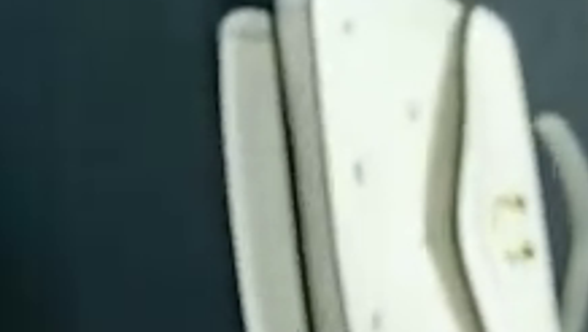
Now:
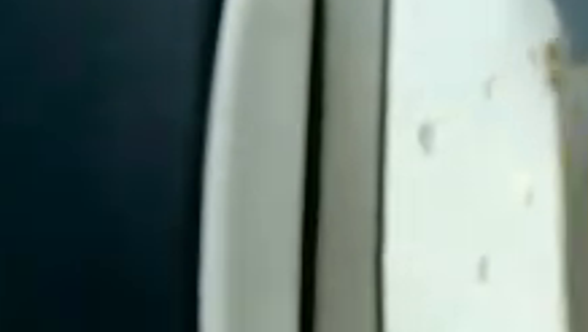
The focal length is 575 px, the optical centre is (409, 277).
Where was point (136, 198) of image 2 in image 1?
[194, 225]
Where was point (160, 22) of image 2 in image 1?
[190, 106]
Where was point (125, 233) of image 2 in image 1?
[191, 248]
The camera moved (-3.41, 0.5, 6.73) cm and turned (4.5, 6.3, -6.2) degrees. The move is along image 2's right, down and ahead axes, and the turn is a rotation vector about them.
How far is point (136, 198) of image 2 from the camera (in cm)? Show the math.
In image 1: (194, 225)
Lens distortion: too large to triangulate
Depth ~ 11.7 cm
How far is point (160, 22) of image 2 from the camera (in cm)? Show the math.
In image 1: (190, 106)
Lens distortion: too large to triangulate
Depth ~ 12.1 cm
